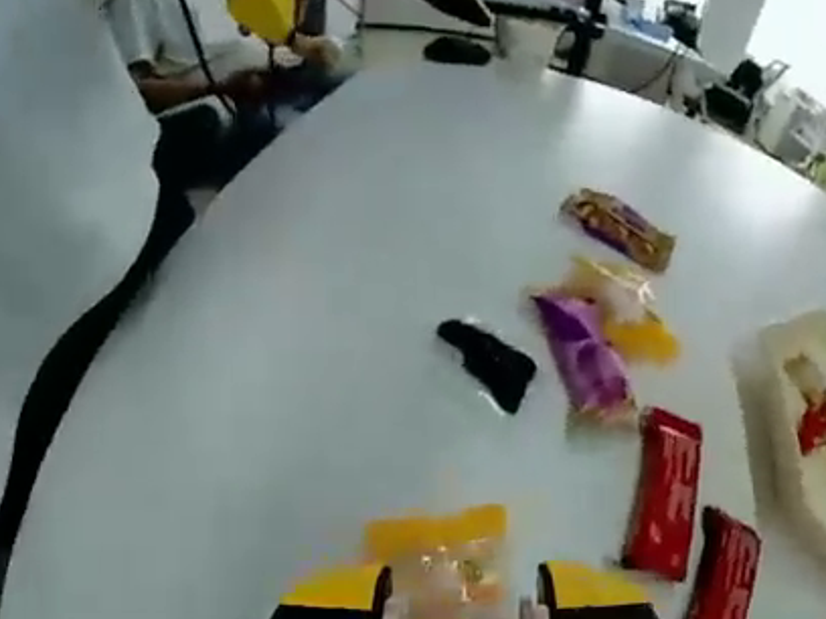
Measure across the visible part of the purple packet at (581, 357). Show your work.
Actual size ~ 2.8 cm
Edge pixels: (557, 366), (610, 347)
Size in the image = sqrt((610 - 557)**2 + (366 - 347)**2) = 56 px
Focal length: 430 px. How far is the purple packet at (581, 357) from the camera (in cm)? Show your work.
Depth = focal length * actual size / size in the image = 430 * 2.8 / 56 = 21.5 cm
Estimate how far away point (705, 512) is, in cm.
17.6
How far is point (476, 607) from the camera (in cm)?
12.7
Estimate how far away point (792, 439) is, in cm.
17.6
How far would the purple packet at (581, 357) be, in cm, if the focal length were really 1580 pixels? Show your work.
Depth = focal length * actual size / size in the image = 1580 * 2.8 / 56 = 79.0 cm
